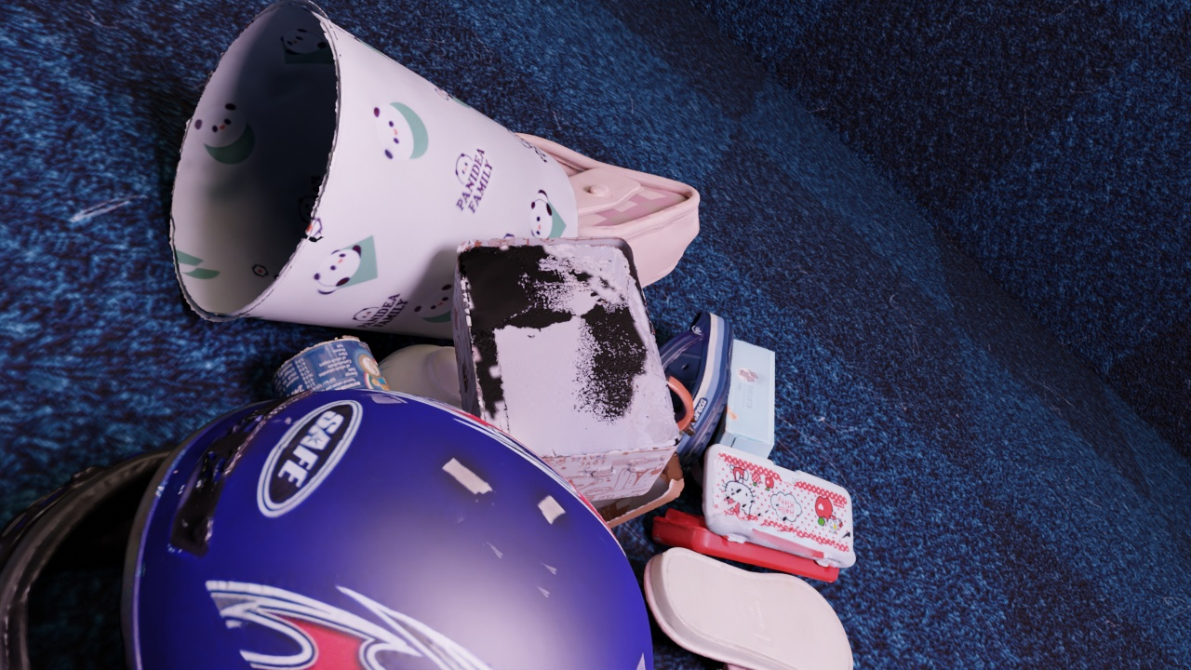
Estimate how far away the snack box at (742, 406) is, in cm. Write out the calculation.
Edges: (762, 347), (743, 451)
True size ≈ 11.0 cm
Apparent size = √((762 - 743)² + (451 - 347)²) = 106 px
Focal length ≈ 850 px
Distance from the camera = focal length × true size / apparent size = 850 × 11.0 / 106 = 88.2 cm
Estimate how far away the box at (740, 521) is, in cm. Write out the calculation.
Edges: (657, 517), (851, 565)
True size ≈ 18.8 cm
Apparent size = √((851 - 657)² + (565 - 517)²) = 200 px
Distance from the camera = focal length × true size / apparent size = 850 × 18.8 / 200 = 79.9 cm
